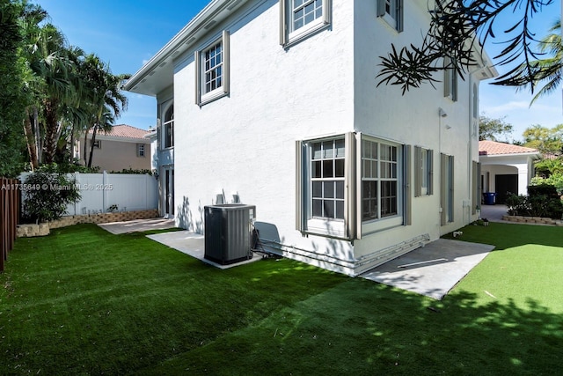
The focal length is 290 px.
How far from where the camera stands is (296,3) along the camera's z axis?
21.9 feet

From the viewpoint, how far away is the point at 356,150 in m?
5.41

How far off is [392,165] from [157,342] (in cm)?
585

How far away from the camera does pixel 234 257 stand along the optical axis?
6.38m

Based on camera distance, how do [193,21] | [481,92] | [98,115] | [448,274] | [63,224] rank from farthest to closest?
[98,115]
[481,92]
[63,224]
[193,21]
[448,274]

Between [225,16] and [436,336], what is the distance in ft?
29.9

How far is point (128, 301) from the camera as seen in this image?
4.32 metres

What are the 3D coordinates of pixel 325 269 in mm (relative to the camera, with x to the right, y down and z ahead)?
(898, 1654, 5879)

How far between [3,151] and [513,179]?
29.4 m

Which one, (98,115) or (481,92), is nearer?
(481,92)

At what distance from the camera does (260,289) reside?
484cm

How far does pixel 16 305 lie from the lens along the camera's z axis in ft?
13.5

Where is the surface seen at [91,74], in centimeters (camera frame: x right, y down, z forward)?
(-1060, -632, 1619)

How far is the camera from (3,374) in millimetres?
2656

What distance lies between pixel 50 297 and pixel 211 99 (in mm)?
6615

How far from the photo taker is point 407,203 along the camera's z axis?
6898 mm

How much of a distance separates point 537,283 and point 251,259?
542cm

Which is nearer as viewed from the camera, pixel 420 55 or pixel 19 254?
pixel 420 55

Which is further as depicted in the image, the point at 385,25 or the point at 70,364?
the point at 385,25

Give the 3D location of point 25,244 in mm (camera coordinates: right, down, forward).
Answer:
(-7175, 1581, 8164)

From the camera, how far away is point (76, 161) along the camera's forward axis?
62.7ft

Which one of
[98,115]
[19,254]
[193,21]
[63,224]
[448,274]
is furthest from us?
[98,115]

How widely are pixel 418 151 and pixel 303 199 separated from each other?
11.8 feet
